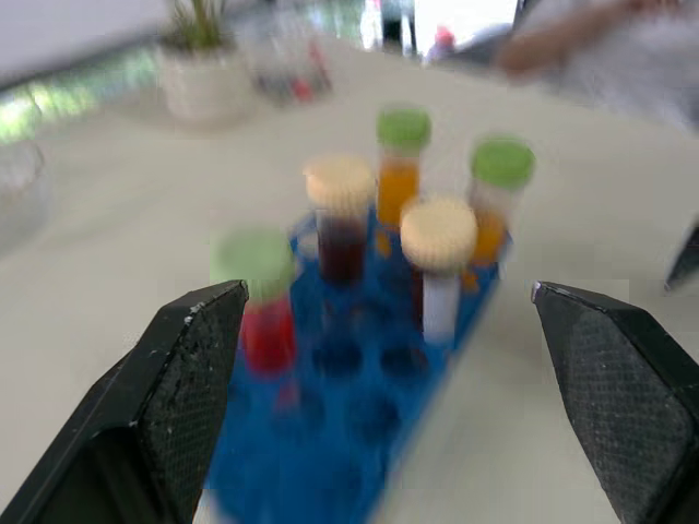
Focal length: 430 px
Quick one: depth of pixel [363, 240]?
The camera is 0.246 meters from pixel [363, 240].
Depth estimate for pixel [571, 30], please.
Its depth is about 0.840 meters.
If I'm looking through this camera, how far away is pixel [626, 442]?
Looks like 0.068 meters.
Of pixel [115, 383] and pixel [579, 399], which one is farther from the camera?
It would be pixel [579, 399].
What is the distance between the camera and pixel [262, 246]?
It's 0.184 meters away.
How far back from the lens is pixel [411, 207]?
Close to 0.217 meters.
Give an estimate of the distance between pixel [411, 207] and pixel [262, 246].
I'd say 0.078 meters.
